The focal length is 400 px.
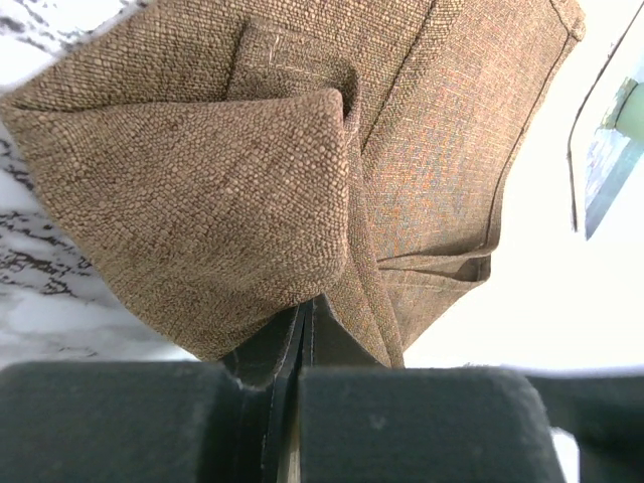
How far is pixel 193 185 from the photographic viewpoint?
8.6cm

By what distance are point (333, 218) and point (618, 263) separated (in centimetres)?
76.8

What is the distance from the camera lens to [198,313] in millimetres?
107

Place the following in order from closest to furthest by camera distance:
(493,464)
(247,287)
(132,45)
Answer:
(493,464)
(132,45)
(247,287)

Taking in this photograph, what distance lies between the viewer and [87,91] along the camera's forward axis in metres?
0.078

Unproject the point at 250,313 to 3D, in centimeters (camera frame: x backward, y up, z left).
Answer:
(-11.0, -1.9, 2.1)

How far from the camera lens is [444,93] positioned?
0.168 metres

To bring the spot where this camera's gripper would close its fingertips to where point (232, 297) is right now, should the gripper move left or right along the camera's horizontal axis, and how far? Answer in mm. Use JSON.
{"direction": "left", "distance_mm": 18}

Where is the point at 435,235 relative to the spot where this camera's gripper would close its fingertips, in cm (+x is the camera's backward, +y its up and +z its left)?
(-7.7, 2.5, -7.0)

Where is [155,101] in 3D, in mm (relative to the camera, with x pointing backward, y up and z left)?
(-89, 33, 38)

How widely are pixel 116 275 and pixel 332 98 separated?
0.216 ft

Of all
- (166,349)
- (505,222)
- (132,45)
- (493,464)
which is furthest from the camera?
(505,222)

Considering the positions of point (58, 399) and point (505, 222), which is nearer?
point (58, 399)

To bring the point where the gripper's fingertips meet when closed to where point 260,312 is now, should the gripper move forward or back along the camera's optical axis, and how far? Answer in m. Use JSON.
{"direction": "back", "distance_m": 0.039}

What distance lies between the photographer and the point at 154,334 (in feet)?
0.388

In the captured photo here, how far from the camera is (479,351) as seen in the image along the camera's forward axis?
49.6cm

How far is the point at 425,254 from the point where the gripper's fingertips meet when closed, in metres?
0.101

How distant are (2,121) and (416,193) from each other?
15.7 centimetres

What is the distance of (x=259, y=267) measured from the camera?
0.318 ft

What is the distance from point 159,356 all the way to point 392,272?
11.8cm

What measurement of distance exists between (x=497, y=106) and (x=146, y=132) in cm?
18.9

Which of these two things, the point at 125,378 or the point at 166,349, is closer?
the point at 125,378

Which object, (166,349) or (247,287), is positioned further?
(166,349)

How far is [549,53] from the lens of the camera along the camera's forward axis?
0.743 ft

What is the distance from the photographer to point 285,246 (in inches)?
3.69

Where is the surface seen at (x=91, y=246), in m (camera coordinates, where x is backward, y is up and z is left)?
(-0.086, 0.000, 0.051)
